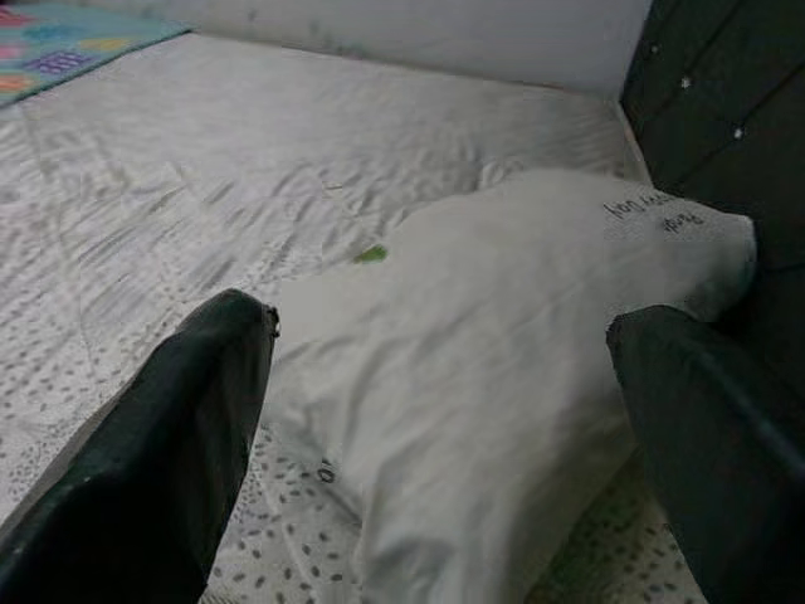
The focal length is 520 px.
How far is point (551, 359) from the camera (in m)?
0.385
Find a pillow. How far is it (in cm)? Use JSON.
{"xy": [445, 370], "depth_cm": 37.2}
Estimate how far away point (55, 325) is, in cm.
56.9
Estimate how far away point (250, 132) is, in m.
0.992
